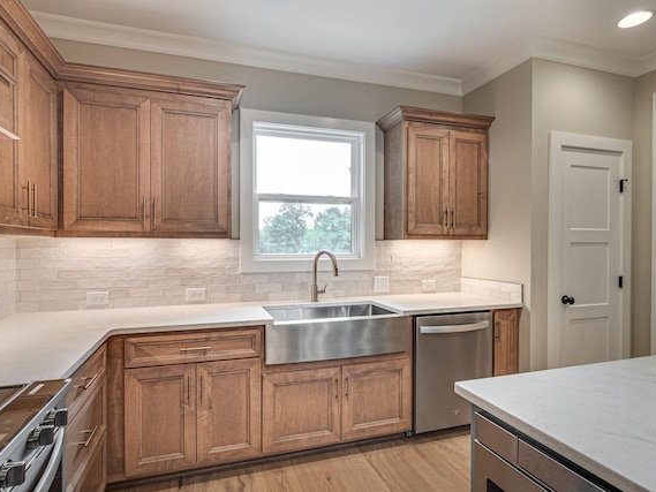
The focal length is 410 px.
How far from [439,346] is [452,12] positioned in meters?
2.18

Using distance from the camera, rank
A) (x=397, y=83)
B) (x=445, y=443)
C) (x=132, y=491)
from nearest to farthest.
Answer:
1. (x=132, y=491)
2. (x=445, y=443)
3. (x=397, y=83)

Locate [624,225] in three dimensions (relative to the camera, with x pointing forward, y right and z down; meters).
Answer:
(3.21, 2.34, -0.16)

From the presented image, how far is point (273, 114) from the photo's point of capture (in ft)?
10.0

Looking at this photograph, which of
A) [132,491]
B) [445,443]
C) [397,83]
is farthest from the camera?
[397,83]

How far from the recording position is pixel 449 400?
2849mm

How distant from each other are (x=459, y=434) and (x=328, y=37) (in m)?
2.96

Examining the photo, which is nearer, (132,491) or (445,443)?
(132,491)

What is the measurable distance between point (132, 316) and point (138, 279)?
0.39 meters

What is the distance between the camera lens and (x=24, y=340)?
74.8 inches

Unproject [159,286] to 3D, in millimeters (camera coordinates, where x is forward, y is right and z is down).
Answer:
(2837, -1180, 283)

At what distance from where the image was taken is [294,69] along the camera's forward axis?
3.14 m

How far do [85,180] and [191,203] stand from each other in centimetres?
61

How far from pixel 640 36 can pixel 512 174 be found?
1.23 metres

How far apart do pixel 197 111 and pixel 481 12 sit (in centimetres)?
190

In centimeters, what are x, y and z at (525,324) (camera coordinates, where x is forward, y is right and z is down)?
(298, 144, 57)

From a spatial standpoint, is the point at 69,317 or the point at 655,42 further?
the point at 655,42

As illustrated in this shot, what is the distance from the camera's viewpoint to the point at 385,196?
3.38m

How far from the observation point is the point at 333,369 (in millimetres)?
2574

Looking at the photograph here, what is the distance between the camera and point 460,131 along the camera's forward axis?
10.7 ft

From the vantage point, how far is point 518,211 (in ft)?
9.99

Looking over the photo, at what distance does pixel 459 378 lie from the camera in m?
2.85
